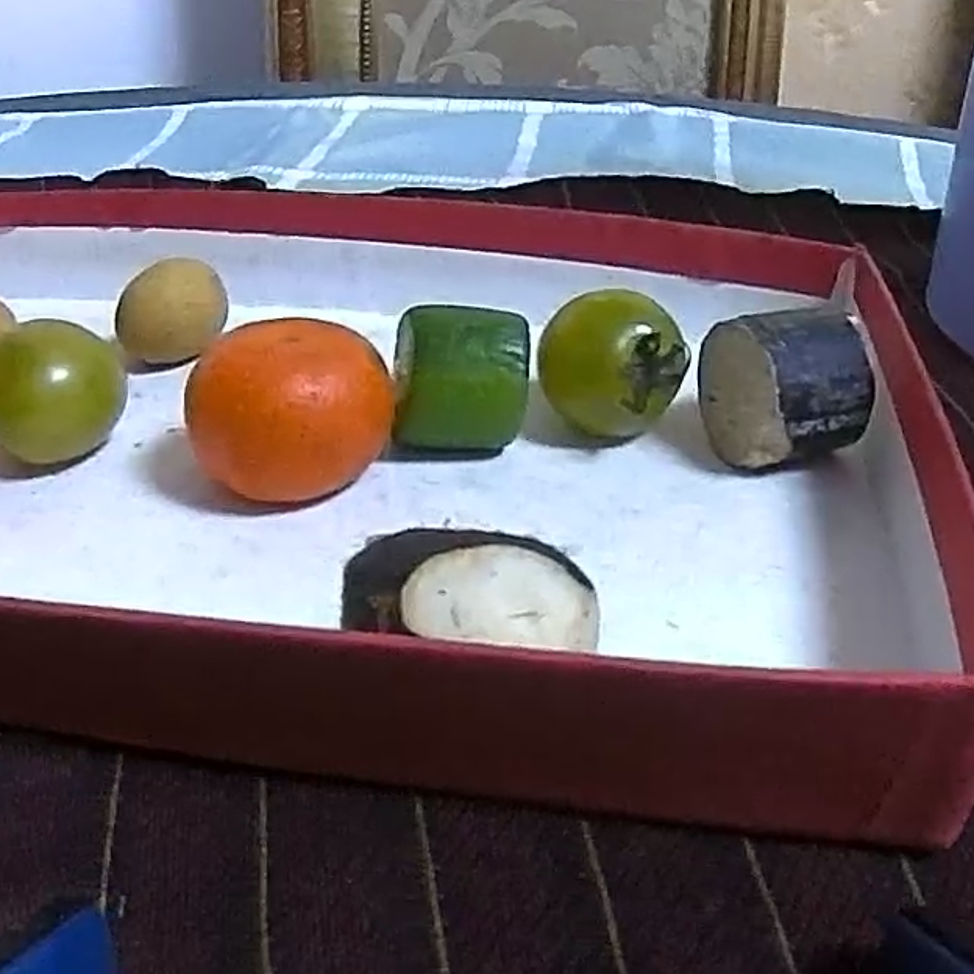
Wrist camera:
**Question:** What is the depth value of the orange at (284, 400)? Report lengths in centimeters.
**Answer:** 22.2 cm.

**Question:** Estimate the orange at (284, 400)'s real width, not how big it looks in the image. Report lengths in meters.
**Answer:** 0.043 m.

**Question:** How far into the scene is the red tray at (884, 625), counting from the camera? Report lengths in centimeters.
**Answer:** 20.8 cm.

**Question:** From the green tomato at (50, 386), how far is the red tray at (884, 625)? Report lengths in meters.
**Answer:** 0.180 m.

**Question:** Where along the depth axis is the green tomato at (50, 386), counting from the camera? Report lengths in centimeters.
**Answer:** 23.7 cm.

